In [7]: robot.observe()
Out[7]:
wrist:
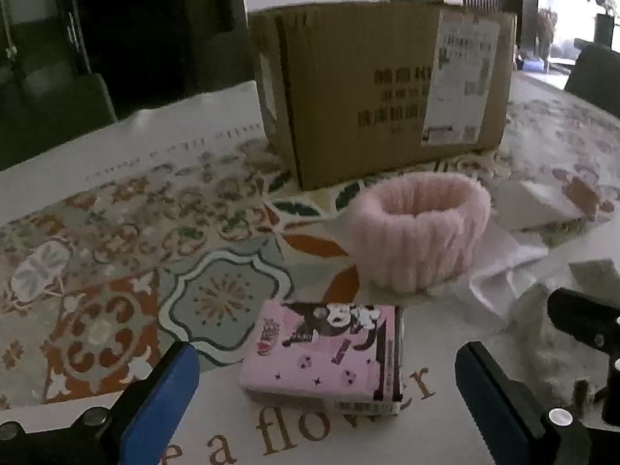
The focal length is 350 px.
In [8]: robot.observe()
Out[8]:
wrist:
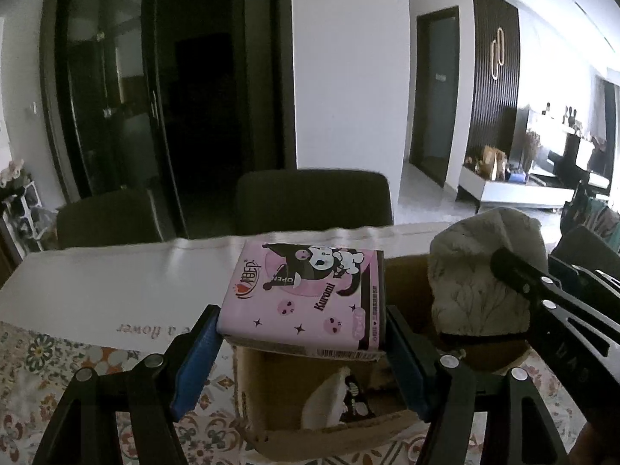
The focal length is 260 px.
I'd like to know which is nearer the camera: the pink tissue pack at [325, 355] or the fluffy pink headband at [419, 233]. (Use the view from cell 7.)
pink tissue pack
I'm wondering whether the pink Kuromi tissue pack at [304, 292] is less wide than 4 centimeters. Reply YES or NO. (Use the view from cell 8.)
NO
